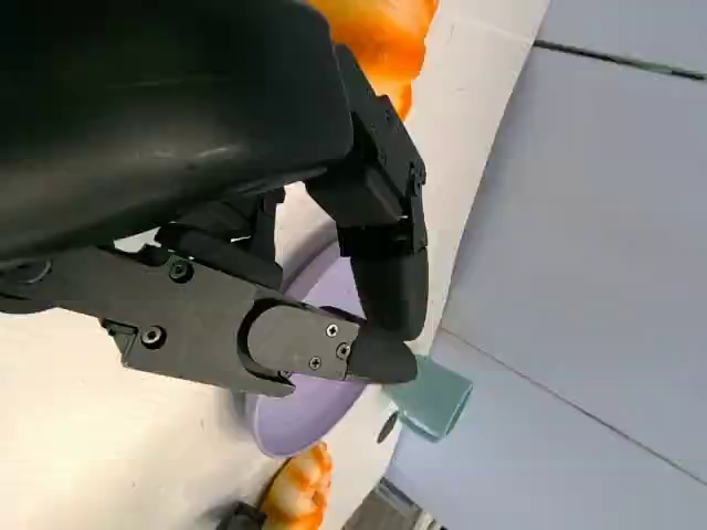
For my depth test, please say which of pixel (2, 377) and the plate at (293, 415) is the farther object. The plate at (293, 415).
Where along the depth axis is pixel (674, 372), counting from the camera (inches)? ~18.5 inches.
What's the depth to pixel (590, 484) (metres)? ~0.563 metres.
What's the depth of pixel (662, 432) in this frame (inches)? ~19.4 inches.
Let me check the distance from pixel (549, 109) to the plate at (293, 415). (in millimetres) ~415 millimetres.
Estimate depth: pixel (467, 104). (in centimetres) ~39.0 centimetres.
